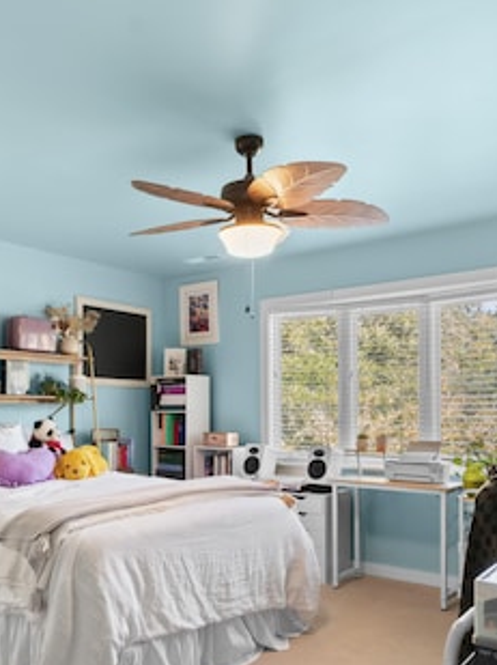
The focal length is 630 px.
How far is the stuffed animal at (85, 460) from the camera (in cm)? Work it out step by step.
Edge pixels: (54, 472), (106, 459)
Real size ≈ 35.5 cm
Size in the image = √((106 − 54)² + (472 − 459)²) = 54 px
Depth = focal length × real size ÷ size in the image = 630 × 35.5 ÷ 54 = 414.2 cm
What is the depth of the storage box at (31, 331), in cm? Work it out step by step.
Edge pixels: (4, 333), (57, 333)
Real size ≈ 38.6 cm
Size in the image = 57 − 4 = 53 px
Depth = focal length × real size ÷ size in the image = 630 × 38.6 ÷ 53 = 458.8 cm
